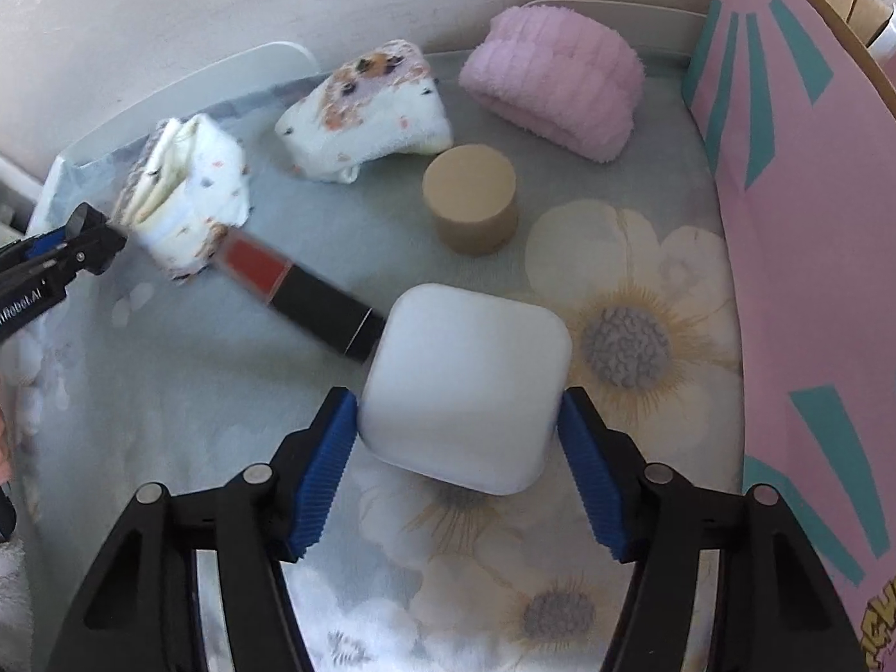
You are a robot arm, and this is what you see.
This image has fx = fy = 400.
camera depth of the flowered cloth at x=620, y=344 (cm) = 14.4
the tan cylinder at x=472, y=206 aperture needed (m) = 0.032
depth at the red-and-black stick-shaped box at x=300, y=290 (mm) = 143
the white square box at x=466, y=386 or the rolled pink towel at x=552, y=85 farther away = rolled pink towel
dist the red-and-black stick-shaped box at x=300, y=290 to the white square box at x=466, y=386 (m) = 0.074
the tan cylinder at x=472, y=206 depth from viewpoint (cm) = 13.6
